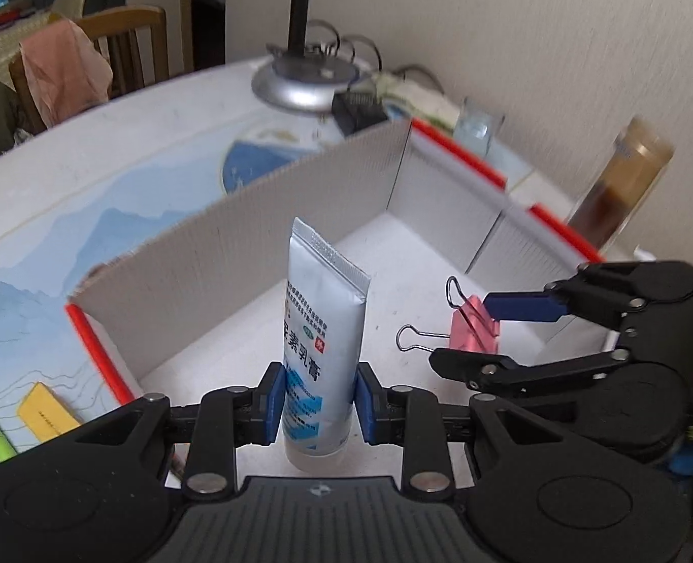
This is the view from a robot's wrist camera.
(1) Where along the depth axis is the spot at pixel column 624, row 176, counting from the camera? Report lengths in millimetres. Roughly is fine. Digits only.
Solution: 300
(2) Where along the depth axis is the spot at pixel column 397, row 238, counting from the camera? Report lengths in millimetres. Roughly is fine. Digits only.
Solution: 353
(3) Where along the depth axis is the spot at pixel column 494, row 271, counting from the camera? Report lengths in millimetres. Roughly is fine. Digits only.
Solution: 314
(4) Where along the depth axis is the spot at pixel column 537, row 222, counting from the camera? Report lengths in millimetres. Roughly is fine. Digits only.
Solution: 256
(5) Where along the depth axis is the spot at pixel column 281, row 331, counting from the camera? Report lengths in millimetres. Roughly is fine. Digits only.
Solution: 278
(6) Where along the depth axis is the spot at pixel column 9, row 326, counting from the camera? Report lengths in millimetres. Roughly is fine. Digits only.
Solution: 230
